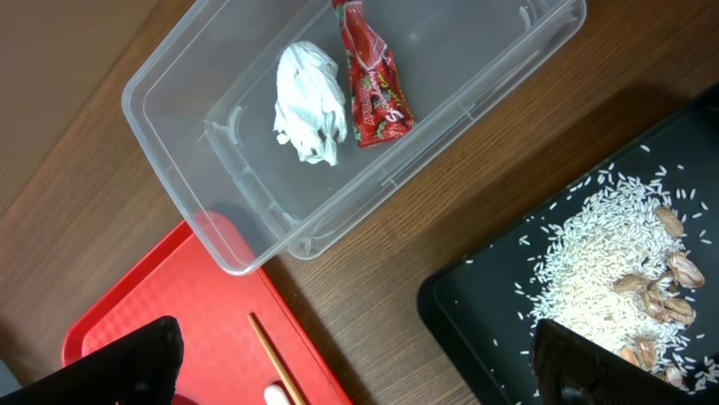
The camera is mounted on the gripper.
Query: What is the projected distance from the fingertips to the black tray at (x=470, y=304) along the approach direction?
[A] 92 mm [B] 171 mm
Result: [B]
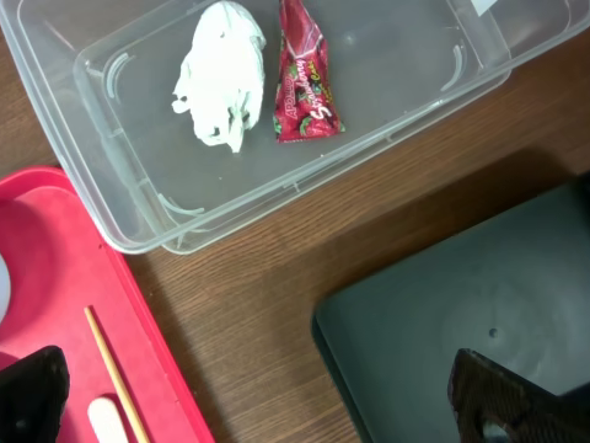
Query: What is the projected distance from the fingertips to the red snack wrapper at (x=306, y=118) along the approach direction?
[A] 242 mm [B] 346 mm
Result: [A]
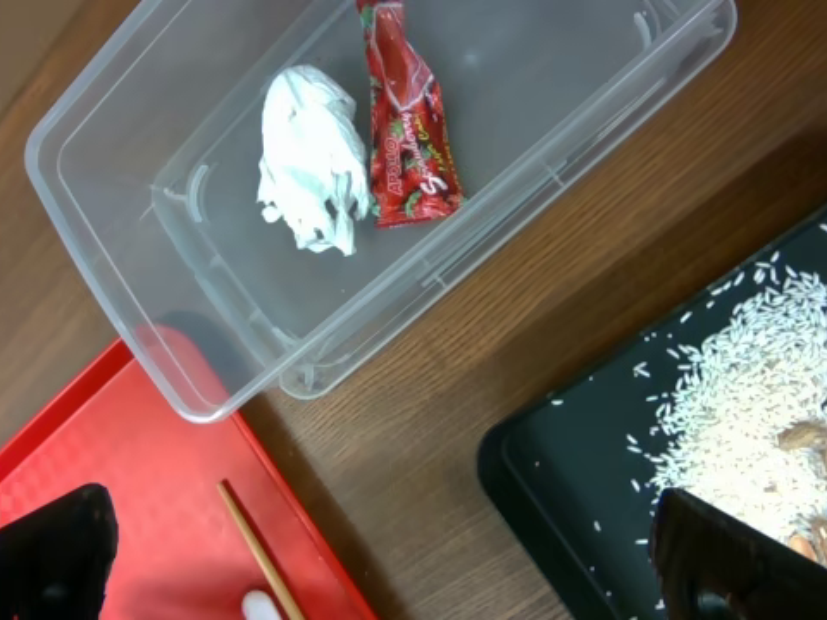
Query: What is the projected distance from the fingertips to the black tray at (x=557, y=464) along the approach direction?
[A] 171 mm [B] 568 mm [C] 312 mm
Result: [A]
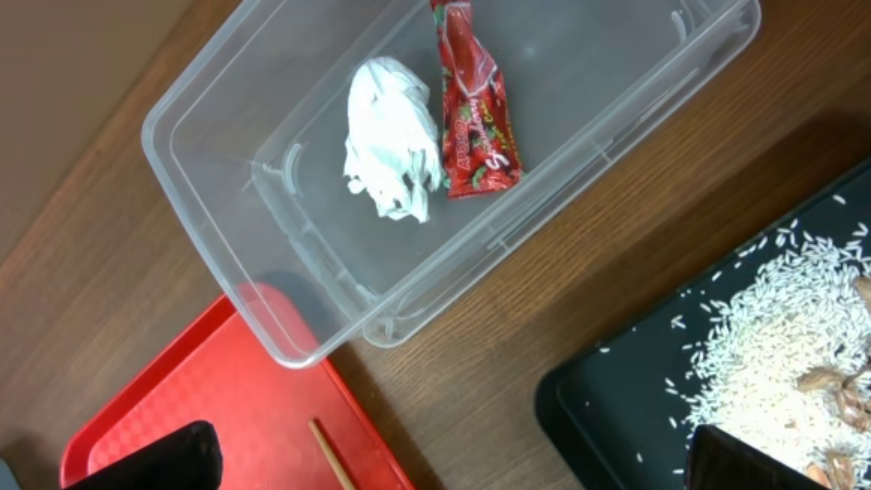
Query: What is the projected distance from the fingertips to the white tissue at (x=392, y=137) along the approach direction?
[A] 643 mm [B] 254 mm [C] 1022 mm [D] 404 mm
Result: [B]
